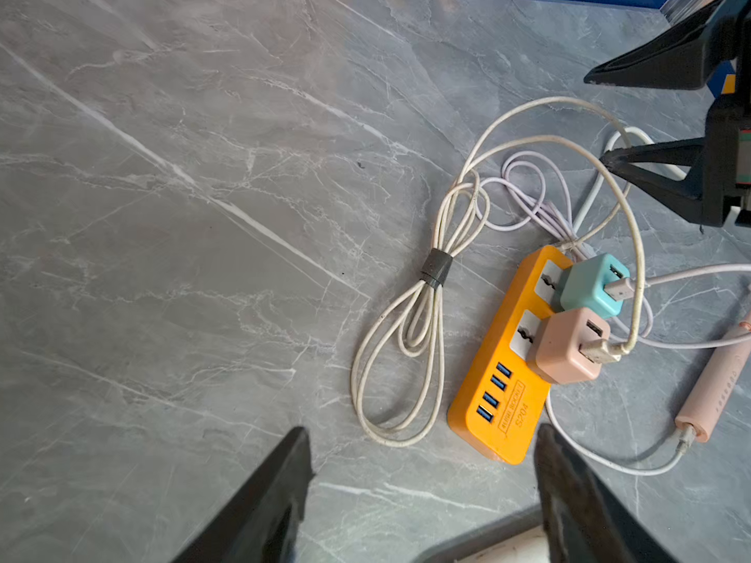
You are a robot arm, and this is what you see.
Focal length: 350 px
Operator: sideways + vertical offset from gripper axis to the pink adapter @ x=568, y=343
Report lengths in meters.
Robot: right 0.092 m, then down 0.065 m
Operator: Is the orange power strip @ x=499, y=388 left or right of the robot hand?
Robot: right
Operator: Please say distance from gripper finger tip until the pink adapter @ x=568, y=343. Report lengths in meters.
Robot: roughly 0.158 m
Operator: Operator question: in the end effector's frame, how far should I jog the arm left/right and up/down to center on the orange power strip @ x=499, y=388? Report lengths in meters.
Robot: right 0.052 m, then down 0.104 m
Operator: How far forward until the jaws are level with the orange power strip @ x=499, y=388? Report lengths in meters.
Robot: roughly 0.112 m
